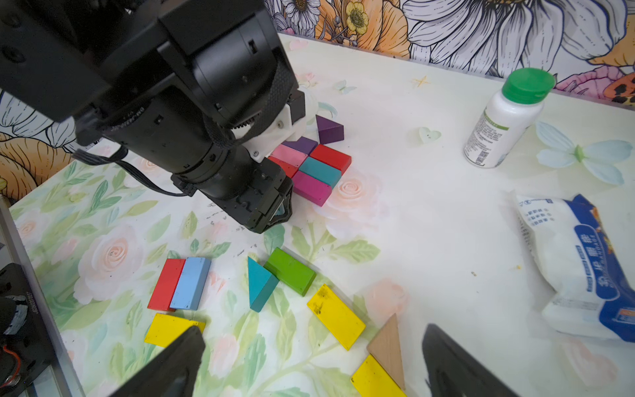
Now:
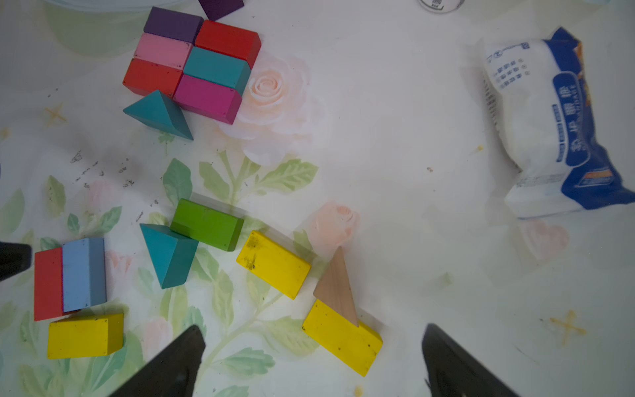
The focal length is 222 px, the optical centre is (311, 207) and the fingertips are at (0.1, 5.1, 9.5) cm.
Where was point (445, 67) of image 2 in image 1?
[486, 202]
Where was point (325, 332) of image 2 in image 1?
[371, 390]
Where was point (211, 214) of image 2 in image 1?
[295, 264]
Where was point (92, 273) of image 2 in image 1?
[198, 284]
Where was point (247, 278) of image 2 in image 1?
[309, 323]
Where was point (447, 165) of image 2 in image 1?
[488, 274]
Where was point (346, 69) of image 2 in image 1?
[409, 188]
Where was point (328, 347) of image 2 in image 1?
out of view
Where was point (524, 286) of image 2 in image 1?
out of view
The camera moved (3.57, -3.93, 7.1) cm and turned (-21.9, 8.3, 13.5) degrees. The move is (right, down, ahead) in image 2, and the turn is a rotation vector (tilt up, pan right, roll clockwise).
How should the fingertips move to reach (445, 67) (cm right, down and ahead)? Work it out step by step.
In image 1: (486, 202)
Lens distortion: small, but non-square pixels can throw off triangulation
Estimated depth ≈ 21.5 cm
Right of the camera ≈ 13.0 cm
Down from the camera ≈ -12.6 cm
Offset = (right, down, depth) - fingertips = (13.0, -12.6, 21.5) - (0.1, 5.1, 9.5) = (12.9, -17.7, 12.0) cm
Would closing now pinch that exact spot? no
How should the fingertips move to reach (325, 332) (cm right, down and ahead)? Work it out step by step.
In image 1: (371, 390)
Lens distortion: small
Corrected for the turn = (371, 390) rotated by (21.9, -8.3, -13.5) degrees = (353, 264)
Parallax in y = 264 - 332 = -68 px
Pixels from centre = 264 - 207 = 57 px
Depth = (focal length × move down - pixels from centre × move ahead) / parallax = (222 × (-3.93) - 57 × 7.1) / (-68) = (-872.46 - 404.7) / (-68) = -1277.16 / (-68) = 18.8 cm
Right of the camera ≈ 1.2 cm
Down from the camera ≈ 9.9 cm
Offset = (right, down, depth) - fingertips = (1.2, 9.9, 18.8) - (0.1, 5.1, 9.5) = (1.1, 4.8, 9.3) cm
Would closing now pinch that exact spot? no
